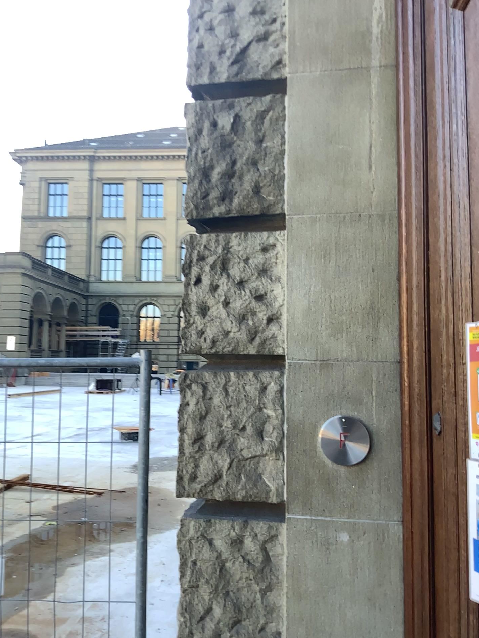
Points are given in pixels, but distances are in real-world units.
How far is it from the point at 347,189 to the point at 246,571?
1.36 m

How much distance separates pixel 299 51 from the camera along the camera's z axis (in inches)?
75.0

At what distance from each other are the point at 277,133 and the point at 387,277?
67 cm

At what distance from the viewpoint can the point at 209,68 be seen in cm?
205

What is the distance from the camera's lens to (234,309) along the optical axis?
6.30ft

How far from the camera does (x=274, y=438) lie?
186cm

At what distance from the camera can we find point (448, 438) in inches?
53.4

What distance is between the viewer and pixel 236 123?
1987mm

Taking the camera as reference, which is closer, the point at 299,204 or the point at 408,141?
the point at 408,141

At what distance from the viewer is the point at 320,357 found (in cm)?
180

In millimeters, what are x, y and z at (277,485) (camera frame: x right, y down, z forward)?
(131, 579, 1859)

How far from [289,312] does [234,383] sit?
1.05 ft

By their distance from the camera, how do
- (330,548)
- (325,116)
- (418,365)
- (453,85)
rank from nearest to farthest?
(453,85)
(418,365)
(330,548)
(325,116)

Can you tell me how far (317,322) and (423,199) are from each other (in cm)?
52

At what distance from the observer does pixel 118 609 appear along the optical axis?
4.09 metres

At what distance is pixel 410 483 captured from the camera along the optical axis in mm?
1608

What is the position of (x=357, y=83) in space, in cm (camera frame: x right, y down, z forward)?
(41, -82, 185)

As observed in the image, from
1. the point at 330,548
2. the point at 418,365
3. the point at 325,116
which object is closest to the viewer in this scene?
the point at 418,365

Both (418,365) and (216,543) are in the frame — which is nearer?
(418,365)

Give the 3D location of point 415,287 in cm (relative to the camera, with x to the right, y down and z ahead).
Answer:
(53, -10, 162)

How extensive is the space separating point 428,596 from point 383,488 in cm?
33

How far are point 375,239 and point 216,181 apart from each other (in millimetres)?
619
